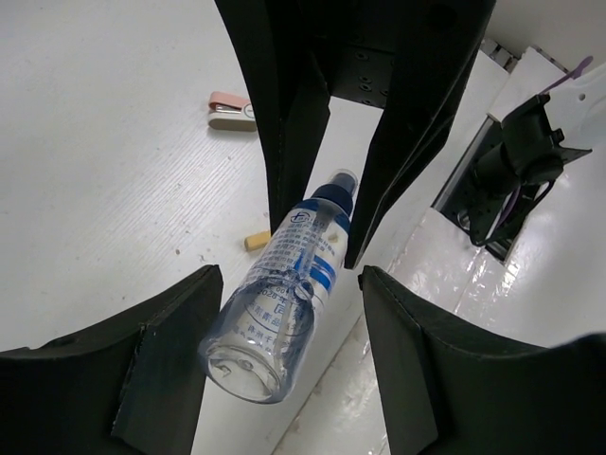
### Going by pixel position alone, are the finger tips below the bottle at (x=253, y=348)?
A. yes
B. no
B.

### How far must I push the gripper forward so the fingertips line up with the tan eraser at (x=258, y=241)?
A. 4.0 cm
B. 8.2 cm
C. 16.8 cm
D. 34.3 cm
C.

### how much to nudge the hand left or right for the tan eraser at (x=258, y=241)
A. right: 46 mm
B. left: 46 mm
B.

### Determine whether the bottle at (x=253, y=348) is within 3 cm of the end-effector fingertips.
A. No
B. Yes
A.

